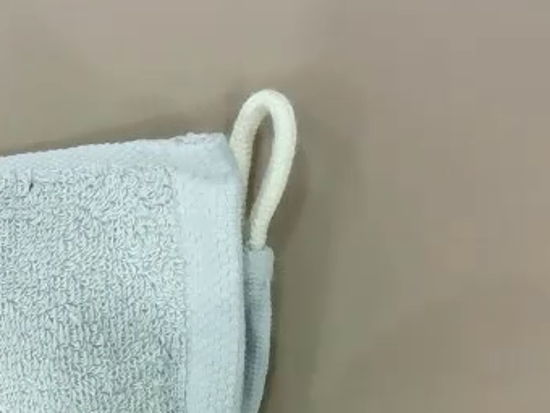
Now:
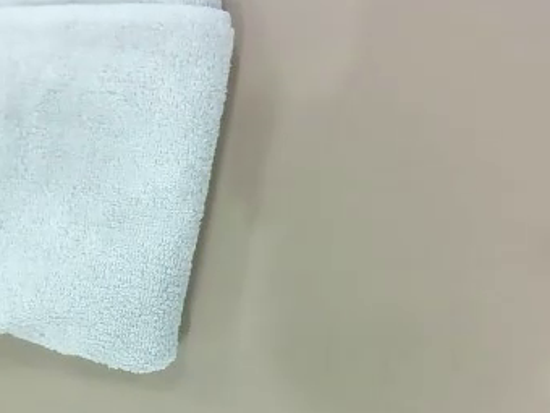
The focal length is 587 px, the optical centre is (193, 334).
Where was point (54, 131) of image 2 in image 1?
out of view
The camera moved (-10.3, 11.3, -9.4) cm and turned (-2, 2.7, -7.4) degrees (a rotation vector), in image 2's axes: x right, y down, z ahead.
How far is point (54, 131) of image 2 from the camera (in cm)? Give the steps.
Same point in image 1: out of view, so can't triangulate
Depth ≈ 26.7 cm
